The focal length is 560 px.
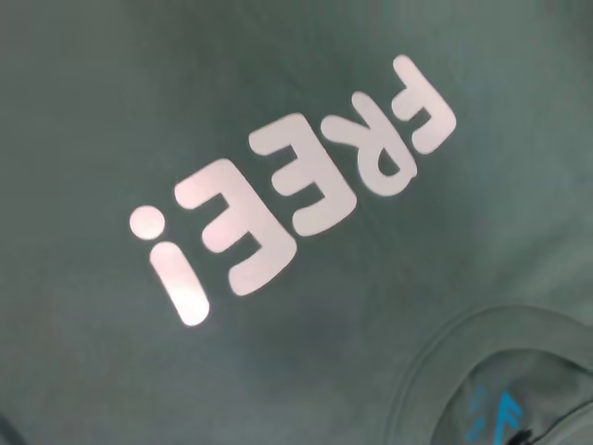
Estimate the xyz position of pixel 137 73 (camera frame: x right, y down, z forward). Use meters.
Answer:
(-0.063, -0.063, 0.234)

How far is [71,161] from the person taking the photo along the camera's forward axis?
21.6 cm

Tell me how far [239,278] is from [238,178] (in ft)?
0.141

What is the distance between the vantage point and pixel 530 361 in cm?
27.5

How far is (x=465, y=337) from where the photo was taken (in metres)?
0.264

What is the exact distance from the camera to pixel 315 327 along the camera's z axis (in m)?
0.237

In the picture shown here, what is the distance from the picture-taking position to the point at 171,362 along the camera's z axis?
0.699 feet

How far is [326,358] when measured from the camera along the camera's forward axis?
0.236m

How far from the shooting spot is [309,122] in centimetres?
25.9

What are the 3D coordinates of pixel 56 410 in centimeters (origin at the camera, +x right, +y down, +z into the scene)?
(-8.0, 6.3, 19.6)

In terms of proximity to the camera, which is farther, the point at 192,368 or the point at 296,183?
the point at 296,183

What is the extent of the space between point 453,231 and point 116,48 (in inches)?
6.83

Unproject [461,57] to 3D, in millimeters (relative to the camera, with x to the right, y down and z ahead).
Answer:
(91, -89, 302)

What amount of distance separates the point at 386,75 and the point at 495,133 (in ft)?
0.222

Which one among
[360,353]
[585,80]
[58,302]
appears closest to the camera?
[58,302]

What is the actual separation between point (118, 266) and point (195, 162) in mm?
53

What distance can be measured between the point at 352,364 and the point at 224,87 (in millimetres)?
132

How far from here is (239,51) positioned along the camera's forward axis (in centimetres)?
25.4

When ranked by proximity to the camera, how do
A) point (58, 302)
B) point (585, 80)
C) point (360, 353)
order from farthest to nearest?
point (585, 80) → point (360, 353) → point (58, 302)

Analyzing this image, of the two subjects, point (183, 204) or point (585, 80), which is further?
point (585, 80)

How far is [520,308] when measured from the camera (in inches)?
11.02

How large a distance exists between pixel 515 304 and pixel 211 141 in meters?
0.167

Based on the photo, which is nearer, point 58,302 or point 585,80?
point 58,302
